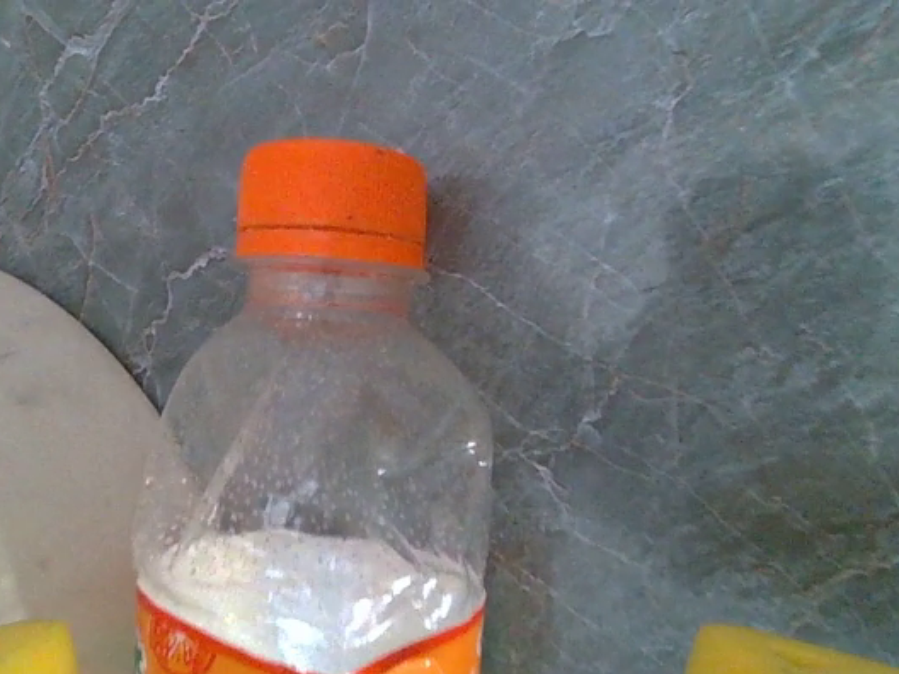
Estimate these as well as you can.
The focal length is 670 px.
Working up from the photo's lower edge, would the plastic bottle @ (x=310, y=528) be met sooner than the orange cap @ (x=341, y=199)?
Yes.

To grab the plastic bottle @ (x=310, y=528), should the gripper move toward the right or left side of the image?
Left.

